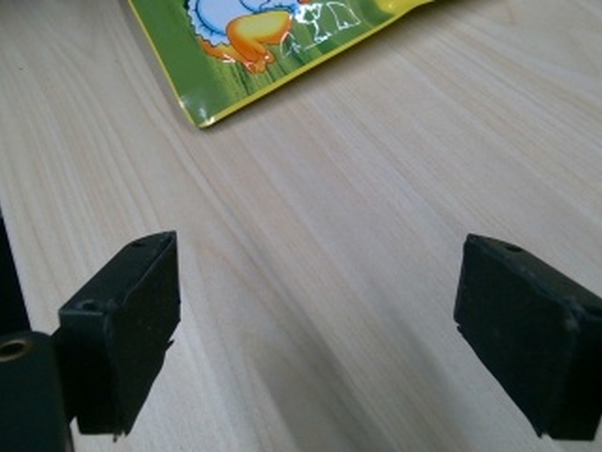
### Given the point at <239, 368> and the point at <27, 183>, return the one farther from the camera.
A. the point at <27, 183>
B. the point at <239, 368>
A.

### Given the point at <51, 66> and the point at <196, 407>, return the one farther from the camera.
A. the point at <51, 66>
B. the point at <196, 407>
A.

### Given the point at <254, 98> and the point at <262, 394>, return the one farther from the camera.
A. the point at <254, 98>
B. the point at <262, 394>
A.

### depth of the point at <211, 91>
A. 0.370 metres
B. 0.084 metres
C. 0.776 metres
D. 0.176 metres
D.

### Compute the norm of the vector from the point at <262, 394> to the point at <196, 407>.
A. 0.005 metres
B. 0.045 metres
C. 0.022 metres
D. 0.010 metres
C.

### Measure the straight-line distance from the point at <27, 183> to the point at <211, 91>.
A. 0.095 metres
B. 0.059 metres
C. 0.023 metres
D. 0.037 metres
A.

